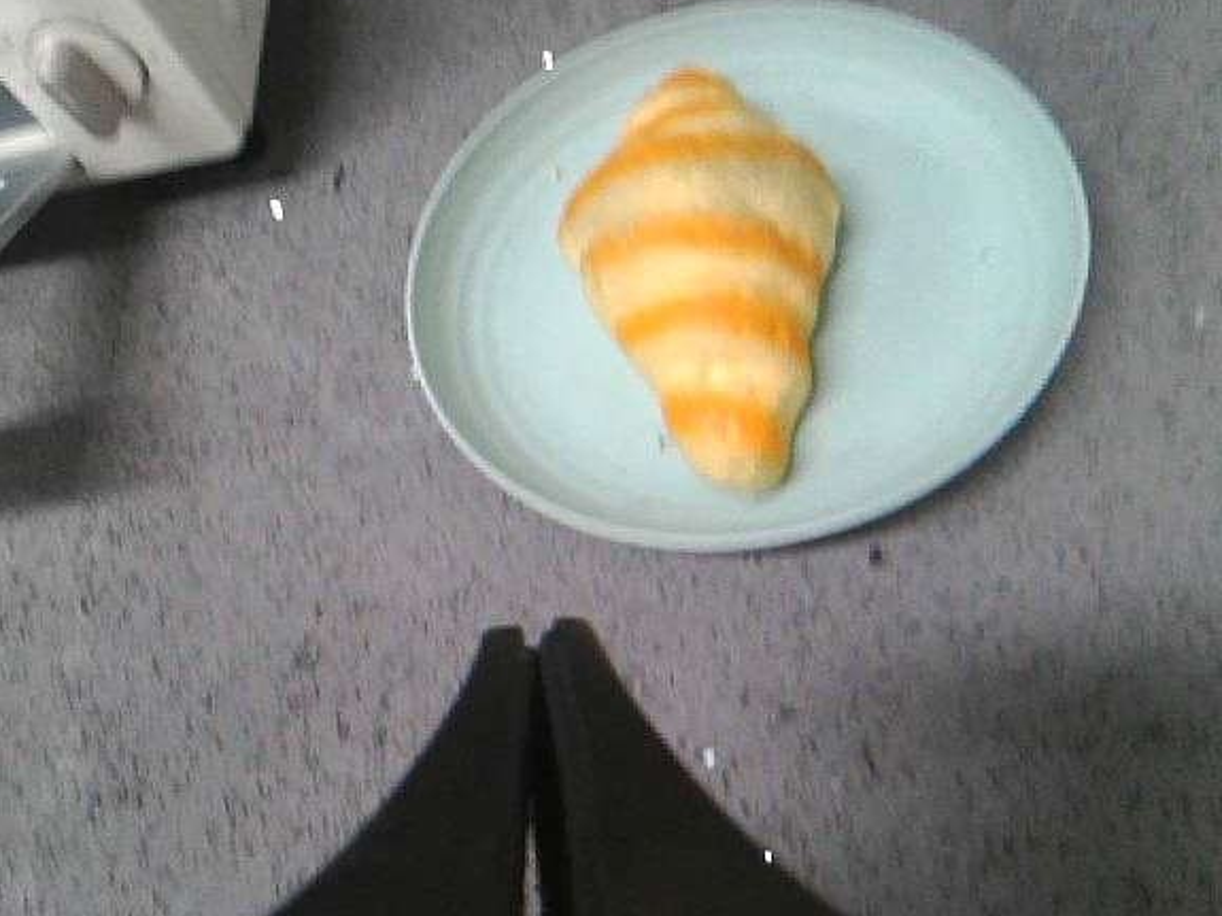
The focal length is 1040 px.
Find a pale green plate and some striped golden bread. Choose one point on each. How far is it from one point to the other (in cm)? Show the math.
Pale green plate: at (955, 294), depth: about 31.0 cm
Striped golden bread: at (700, 230), depth: about 29.3 cm
Offset across the image: about 7.9 cm
Depth offset = 31.0 - 29.3 = 1.7 cm
Distance = sqrt(offset across the image^2 + depth offset^2) = sqrt(7.9^2 + 1.7^2) = 8.1 cm
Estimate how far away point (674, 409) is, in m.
0.294
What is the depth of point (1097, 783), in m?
0.246
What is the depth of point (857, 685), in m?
0.270
